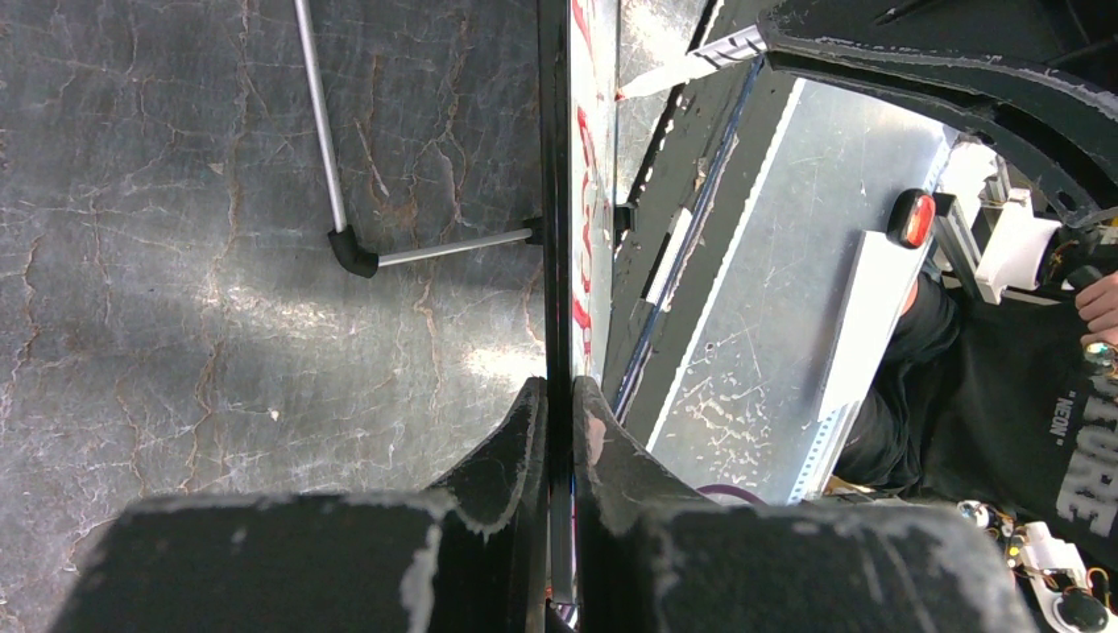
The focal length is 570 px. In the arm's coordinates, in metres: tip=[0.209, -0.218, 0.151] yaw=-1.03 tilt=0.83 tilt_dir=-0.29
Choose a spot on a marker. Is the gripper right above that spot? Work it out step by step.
Marker: pixel (738, 46)
Spot straight below the gripper: (359, 271)
Error right in the picture ≈ 0.107 m
Error up in the picture ≈ 0.089 m
Picture right, in the arm's axes = (cos(yaw), sin(yaw)) = (cos(-1.03), sin(-1.03)) = (0.515, -0.857)
Picture up, in the arm's axes = (-sin(yaw), cos(yaw)) = (0.857, 0.515)
Move = error right * picture right + error up * picture up = 0.107 * (0.515, -0.857) + 0.089 * (0.857, 0.515) = (0.131, -0.046) m
New position = tip + move = (0.209, -0.218) + (0.131, -0.046) = (0.340, -0.264) m
Distance to move = sqrt(0.131^2 + (-0.046)^2) = 0.139 m
Lined up (within 0.02 m)? 0.139 >= 0.02, so no
